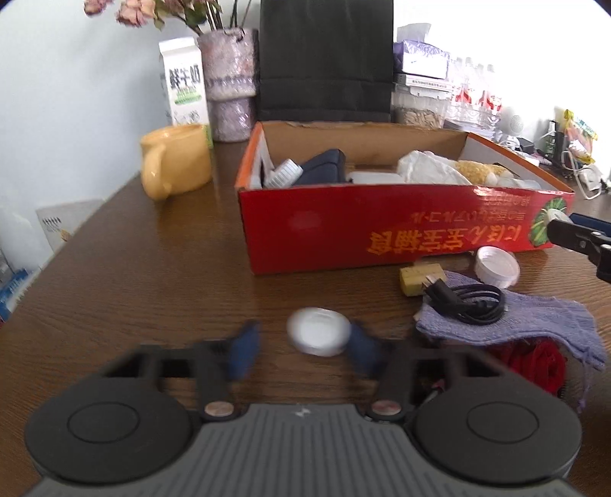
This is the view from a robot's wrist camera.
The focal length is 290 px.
Taking depth into account, pixel (305, 77) and the white lid located at (497, 267) are 47.0 cm apart.
Of the white lid located at (497, 267) and the white round disc located at (319, 337), the lower depth value goes to the white round disc.
Along the viewing axis, the brown table located at (153, 287) lies beyond pixel (433, 302) by 4.5 cm.
The camera sees the box located at (382, 226) at a depth of 19.4 cm.
The extra depth of the yellow mug located at (176, 161) over pixel (290, 211) is 13.8 cm.
Pixel (100, 286) lies at roughly 20.6 cm from the camera.
The straight-line distance between the brown table located at (153, 287) and the box located at (382, 226) is 18.3 cm.
In the depth comparison of the tan block located at (420, 281) and pixel (259, 435), the closer one is pixel (259, 435).
